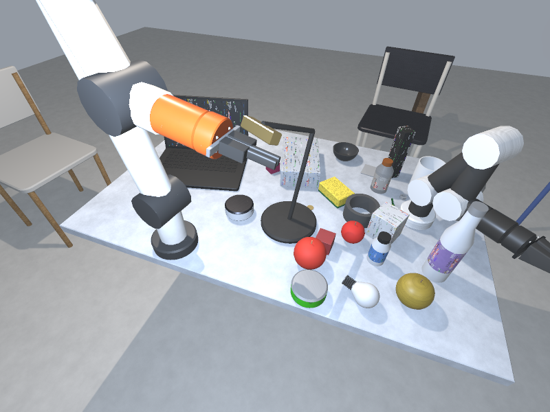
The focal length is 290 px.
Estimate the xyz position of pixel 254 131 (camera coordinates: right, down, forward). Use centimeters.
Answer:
(-4.1, -14.5, 56.7)

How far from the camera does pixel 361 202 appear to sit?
0.891 m

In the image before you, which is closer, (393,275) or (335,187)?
(393,275)

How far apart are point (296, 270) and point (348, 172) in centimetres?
46.5

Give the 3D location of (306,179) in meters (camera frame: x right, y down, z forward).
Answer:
(0.102, -0.086, 0.949)

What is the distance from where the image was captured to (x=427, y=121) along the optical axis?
2.011m

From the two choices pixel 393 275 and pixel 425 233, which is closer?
pixel 393 275

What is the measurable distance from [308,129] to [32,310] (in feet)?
5.436

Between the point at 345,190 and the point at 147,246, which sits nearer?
the point at 147,246

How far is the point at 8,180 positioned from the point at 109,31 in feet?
4.936

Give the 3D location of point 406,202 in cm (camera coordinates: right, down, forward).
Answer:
(39.5, -1.1, 87.6)

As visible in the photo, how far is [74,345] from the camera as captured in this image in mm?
1335

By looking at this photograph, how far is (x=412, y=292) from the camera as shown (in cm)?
62.5

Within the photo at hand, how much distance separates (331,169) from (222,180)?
1.265ft

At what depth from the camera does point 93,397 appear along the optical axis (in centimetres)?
119.1

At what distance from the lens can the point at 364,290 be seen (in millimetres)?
638

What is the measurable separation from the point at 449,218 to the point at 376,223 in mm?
169

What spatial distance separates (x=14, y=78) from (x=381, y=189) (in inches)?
76.56

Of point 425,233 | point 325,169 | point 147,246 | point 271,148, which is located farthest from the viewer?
point 271,148

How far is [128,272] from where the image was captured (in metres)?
1.623

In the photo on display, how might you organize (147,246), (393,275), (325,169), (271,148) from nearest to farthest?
1. (393,275)
2. (147,246)
3. (325,169)
4. (271,148)

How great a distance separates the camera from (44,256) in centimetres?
168.9

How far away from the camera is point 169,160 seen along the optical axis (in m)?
1.049
